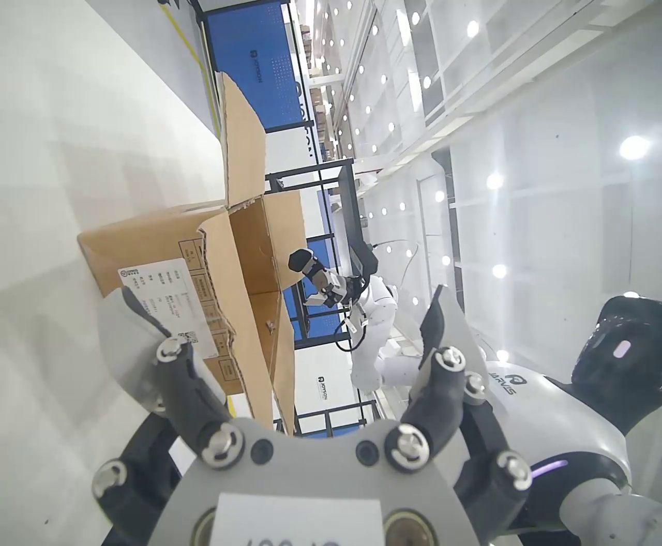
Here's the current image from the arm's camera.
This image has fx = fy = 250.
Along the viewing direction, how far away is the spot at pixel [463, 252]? Somewhere near 499.1 centimeters.
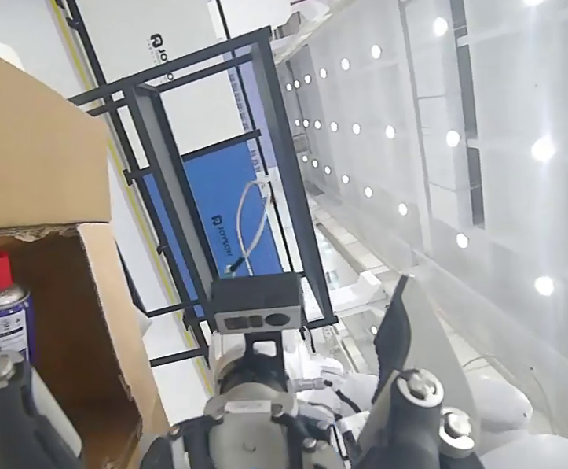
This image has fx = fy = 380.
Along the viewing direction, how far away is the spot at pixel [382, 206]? Somewhere near 698.5 centimeters.
